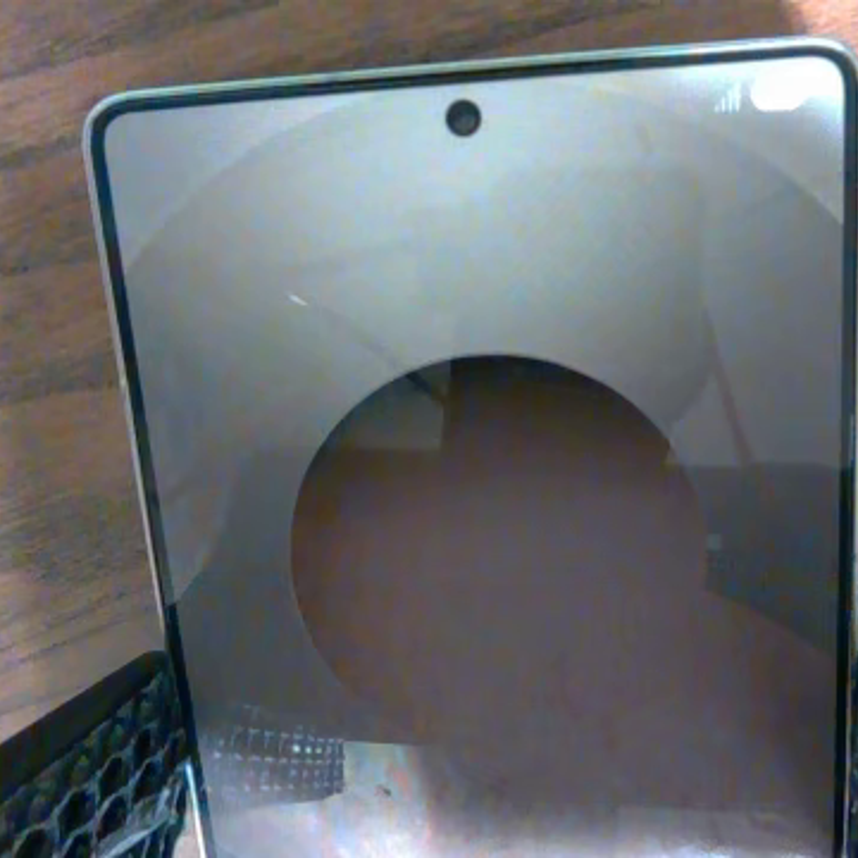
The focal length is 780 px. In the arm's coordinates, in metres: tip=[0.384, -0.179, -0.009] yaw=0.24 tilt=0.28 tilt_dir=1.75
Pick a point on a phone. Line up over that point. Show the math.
Phone: pixel (487, 358)
Spot straight below the gripper: (506, 705)
Gap right in the image ≈ -0.002 m
Gap up in the image ≈ 0.044 m
Image right, in the arm's axes = (cos(yaw), sin(yaw)) = (cos(0.24), sin(0.24)) = (0.971, 0.238)
Image up, in the arm's axes = (-sin(yaw), cos(yaw)) = (-0.238, 0.971)
Move = gap right · image right + gap up · image up = -0.002 · (0.971, 0.238) + 0.044 · (-0.238, 0.971) = (-0.012, 0.042) m
New position = tip + move = (0.384, -0.179) + (-0.012, 0.042) = (0.372, -0.137) m
Length of the move = √((-0.012)² + 0.042²) = 0.044 m
Lined up to begin with (within 0.02 m)? 0.044 ≥ 0.02, so no
